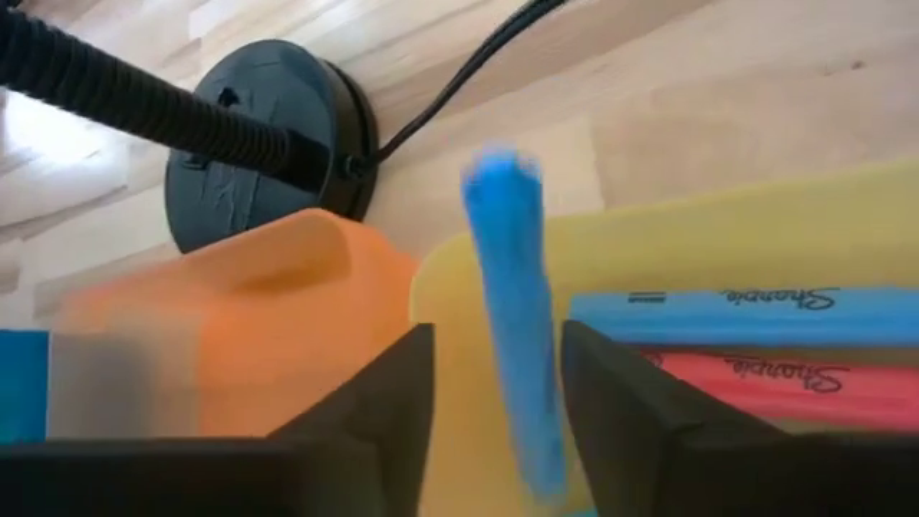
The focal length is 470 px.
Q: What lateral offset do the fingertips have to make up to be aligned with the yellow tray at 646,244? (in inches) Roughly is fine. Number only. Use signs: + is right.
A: 2
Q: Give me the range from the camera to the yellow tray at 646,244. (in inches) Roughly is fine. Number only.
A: 7
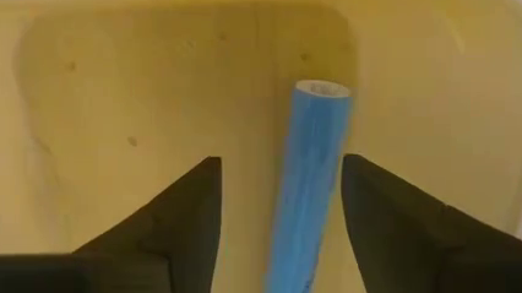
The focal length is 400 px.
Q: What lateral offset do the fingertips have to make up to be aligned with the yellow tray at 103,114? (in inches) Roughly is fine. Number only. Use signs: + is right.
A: -2
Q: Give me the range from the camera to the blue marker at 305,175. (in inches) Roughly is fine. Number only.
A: 5
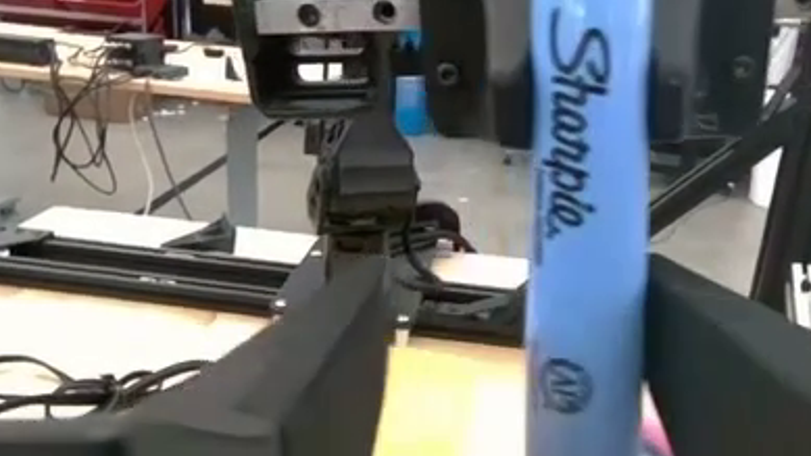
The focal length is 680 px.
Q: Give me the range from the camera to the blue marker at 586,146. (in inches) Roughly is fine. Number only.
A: 4
